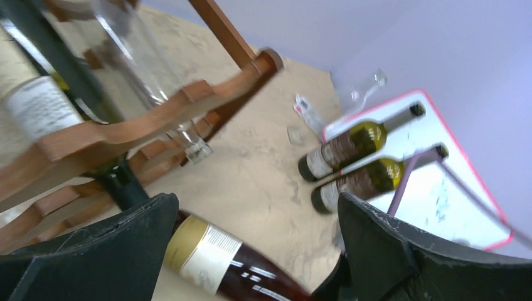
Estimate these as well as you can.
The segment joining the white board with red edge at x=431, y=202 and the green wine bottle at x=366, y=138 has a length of 279 mm.
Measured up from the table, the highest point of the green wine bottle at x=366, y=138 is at 278 mm.
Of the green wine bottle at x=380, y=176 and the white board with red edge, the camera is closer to the green wine bottle.
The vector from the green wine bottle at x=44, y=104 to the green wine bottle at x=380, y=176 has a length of 494 mm.
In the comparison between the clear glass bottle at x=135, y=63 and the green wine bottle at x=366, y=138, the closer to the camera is the clear glass bottle.
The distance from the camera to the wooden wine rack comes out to 134 mm.
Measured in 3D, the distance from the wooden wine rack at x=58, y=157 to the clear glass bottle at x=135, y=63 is 193 mm.
